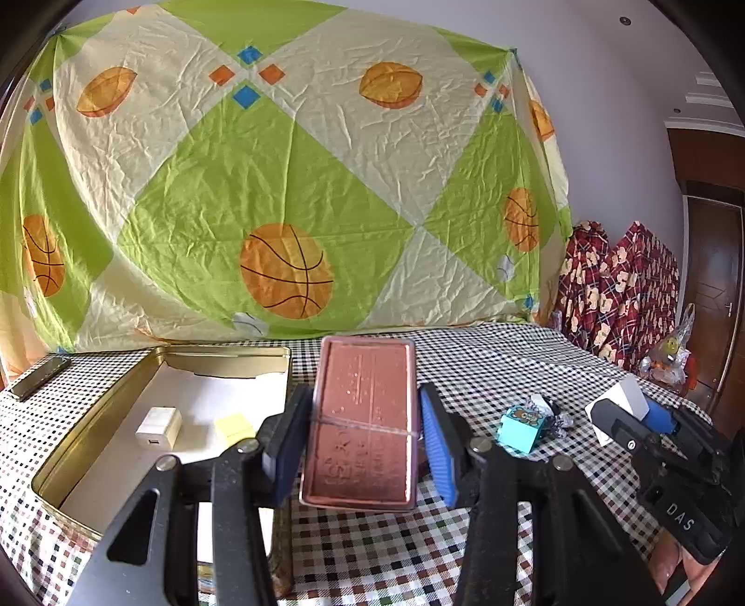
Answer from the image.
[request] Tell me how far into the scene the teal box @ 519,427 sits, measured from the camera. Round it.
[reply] 9 in
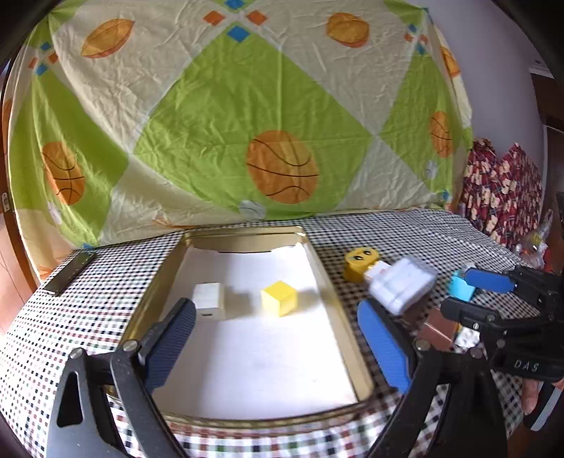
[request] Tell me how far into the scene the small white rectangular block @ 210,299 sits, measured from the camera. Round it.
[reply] 9 in
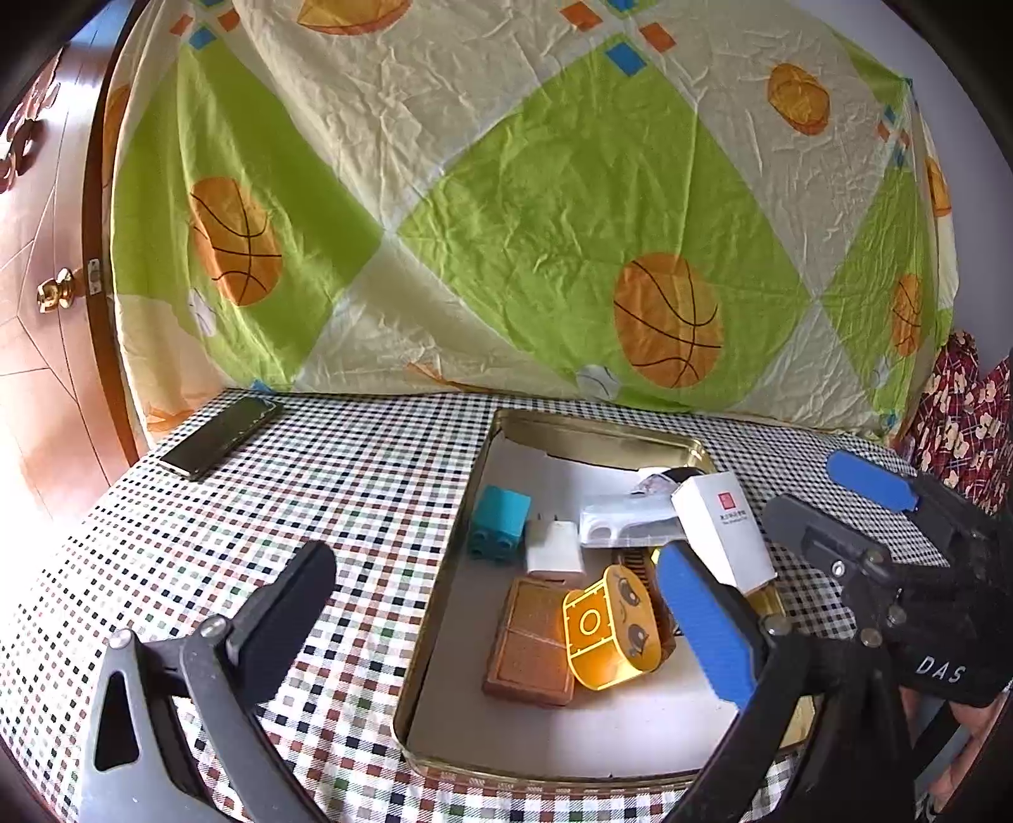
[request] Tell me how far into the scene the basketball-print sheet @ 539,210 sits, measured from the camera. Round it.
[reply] 13 in
